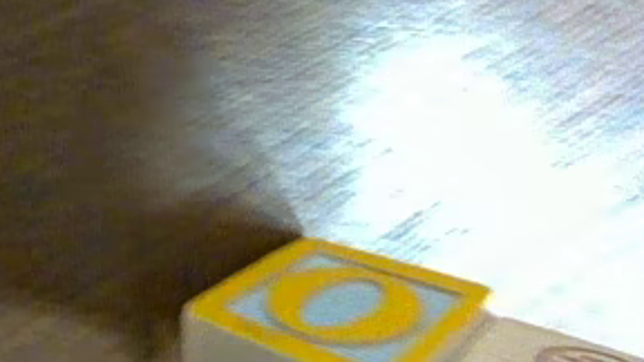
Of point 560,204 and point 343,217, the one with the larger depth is point 560,204.
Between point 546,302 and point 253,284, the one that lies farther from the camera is point 546,302.
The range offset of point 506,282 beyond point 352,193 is 3.0 cm.
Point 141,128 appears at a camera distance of 9.4 cm.
